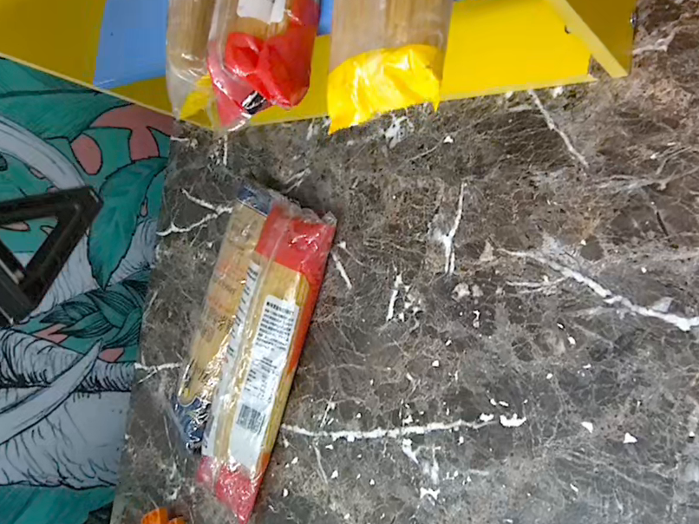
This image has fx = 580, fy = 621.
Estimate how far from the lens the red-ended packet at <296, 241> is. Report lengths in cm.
54.3 cm

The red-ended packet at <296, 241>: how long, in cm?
28.0 cm

